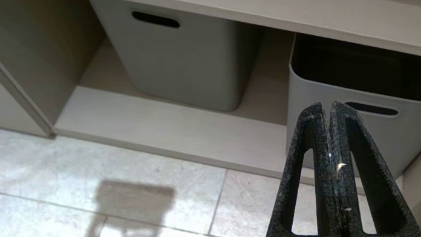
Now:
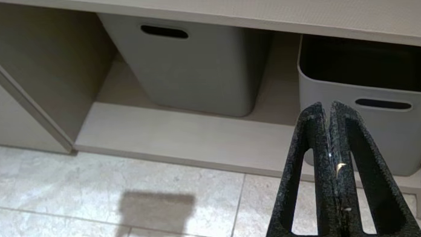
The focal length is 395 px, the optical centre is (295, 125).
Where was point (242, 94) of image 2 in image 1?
[229, 89]
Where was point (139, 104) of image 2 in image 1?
[124, 91]
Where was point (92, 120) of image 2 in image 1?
[74, 104]
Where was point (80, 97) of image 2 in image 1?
[62, 79]
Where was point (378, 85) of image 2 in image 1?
[366, 90]
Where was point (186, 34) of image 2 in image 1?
[178, 24]
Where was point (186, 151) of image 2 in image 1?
[168, 142]
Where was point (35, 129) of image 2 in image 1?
[14, 109]
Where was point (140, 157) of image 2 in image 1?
[121, 146]
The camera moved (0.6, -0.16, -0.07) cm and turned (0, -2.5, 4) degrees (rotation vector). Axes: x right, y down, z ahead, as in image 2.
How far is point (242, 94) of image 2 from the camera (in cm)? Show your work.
In image 1: (229, 89)
Lens distortion: small
Corrected for the turn = (229, 89) rotated by (0, 2.5, -4) degrees = (244, 93)
Parallax in x = 244 - 242 = 2 px, too small to triangulate
Depth: about 77.5 cm
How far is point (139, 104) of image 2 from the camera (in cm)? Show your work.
In image 1: (124, 91)
Lens distortion: small
Corrected for the turn = (124, 91) rotated by (0, 2.5, -4) degrees = (142, 103)
Parallax in x = 142 - 139 = 3 px, too small to triangulate
Depth: about 86.2 cm
